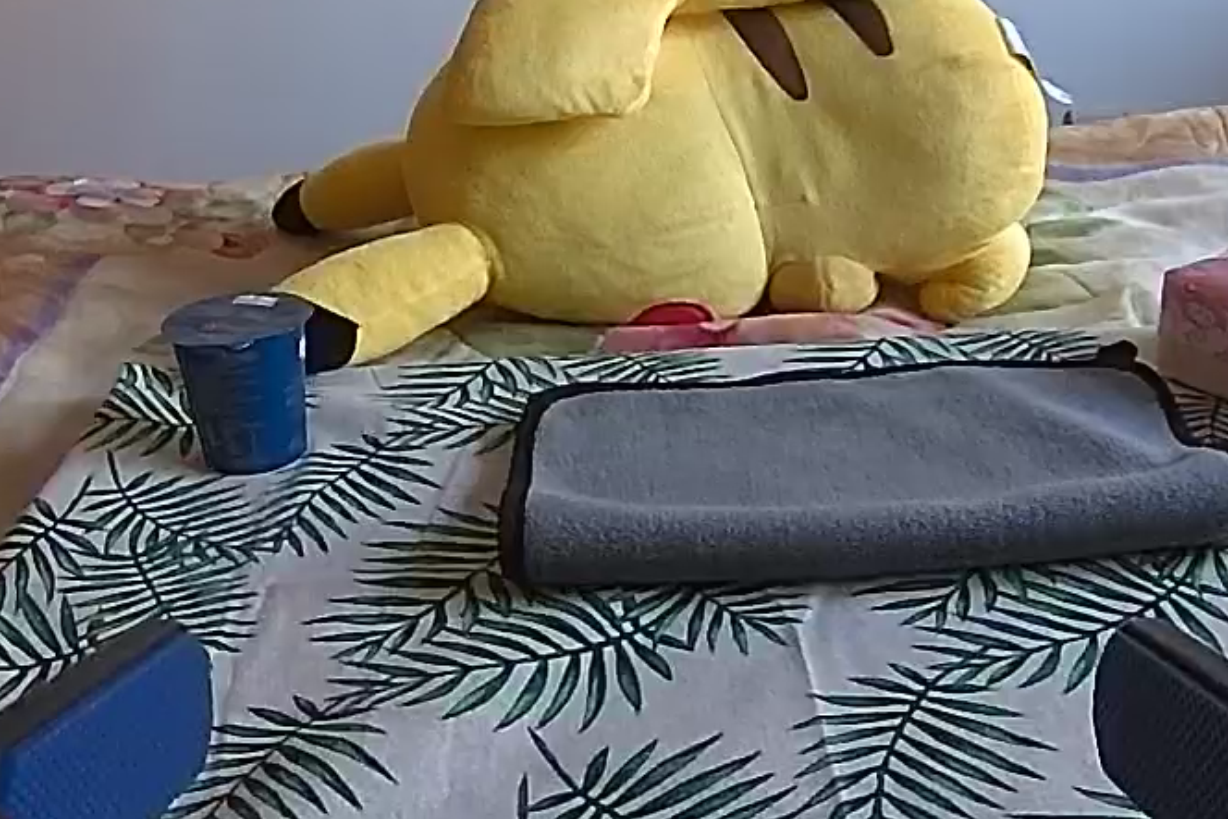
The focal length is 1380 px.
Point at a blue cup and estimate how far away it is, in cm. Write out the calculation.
Pixel: (243, 346)
Edge pixels: (237, 296), (237, 474)
Size in pixels = 474 - 296 = 178 px
Actual size ≈ 8.0 cm
Distance from the camera = focal length * actual size / size in pixels = 1380 * 8.0 / 178 = 62.0 cm
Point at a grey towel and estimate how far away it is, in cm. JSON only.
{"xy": [962, 464], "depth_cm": 56.2}
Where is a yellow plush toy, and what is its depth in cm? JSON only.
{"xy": [644, 122], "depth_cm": 77.5}
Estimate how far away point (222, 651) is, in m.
0.463
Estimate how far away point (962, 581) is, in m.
0.495
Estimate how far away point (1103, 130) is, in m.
1.088
